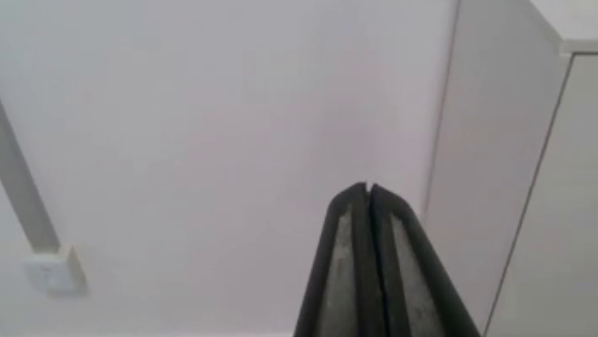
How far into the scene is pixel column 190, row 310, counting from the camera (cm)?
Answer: 94.7
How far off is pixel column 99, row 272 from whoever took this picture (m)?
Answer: 0.891
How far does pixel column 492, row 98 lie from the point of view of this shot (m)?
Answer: 0.515
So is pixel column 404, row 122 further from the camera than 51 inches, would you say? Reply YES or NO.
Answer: NO
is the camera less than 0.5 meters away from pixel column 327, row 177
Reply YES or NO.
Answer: NO
